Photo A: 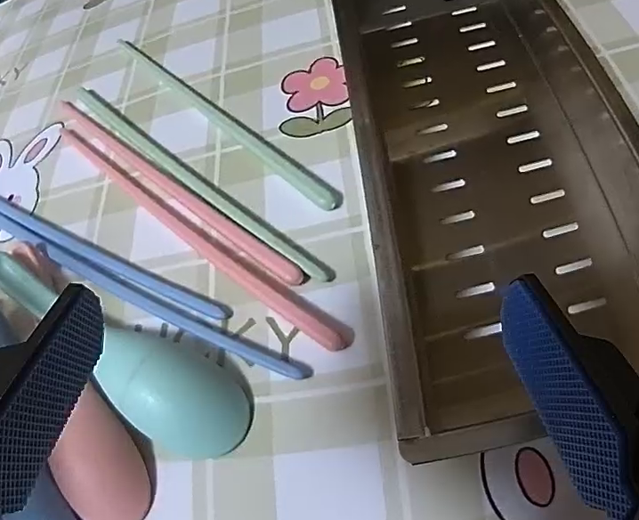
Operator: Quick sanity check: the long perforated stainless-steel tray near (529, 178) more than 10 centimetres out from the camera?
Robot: Yes.
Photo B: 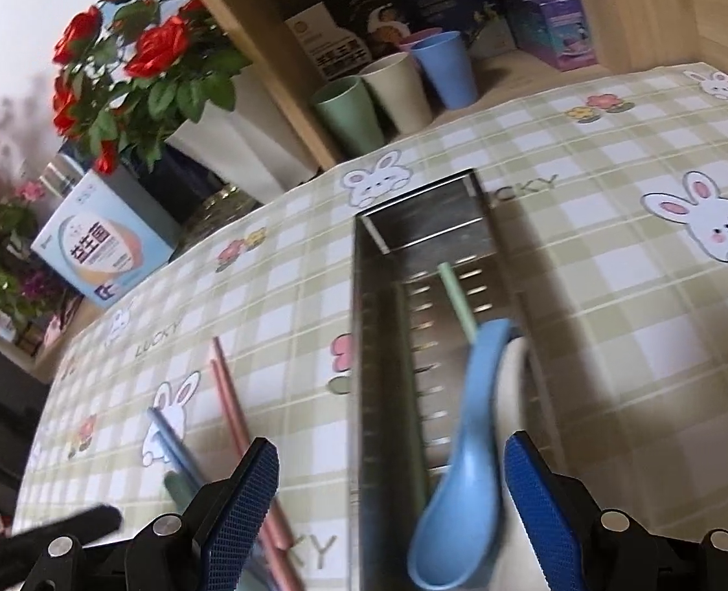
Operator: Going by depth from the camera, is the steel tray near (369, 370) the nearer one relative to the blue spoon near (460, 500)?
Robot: No.
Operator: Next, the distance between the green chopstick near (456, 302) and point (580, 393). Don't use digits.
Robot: Ten centimetres.
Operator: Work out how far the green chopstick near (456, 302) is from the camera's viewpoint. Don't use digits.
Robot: Twenty-five centimetres.
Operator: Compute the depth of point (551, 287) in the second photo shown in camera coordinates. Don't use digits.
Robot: Twenty-two centimetres.
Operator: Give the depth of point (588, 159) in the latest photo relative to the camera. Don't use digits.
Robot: Twenty-nine centimetres.
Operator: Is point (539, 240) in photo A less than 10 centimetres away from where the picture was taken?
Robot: No.
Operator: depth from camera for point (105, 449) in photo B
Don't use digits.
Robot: Thirty-six centimetres.
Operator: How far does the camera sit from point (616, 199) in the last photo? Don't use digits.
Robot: Twenty-four centimetres.
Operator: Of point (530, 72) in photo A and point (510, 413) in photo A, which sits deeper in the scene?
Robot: Point (530, 72) in photo A.
